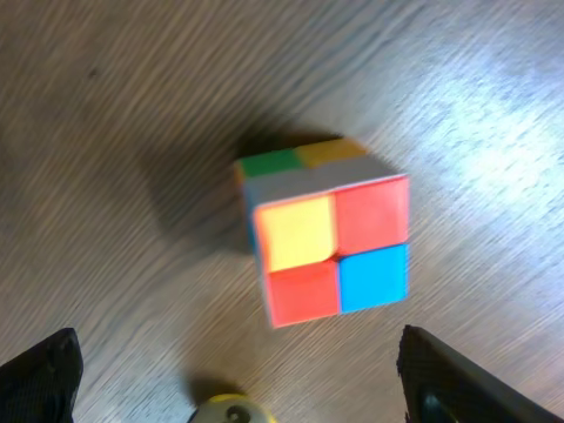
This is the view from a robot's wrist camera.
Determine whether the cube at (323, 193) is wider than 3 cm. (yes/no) yes
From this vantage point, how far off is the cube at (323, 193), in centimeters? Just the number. 11.9
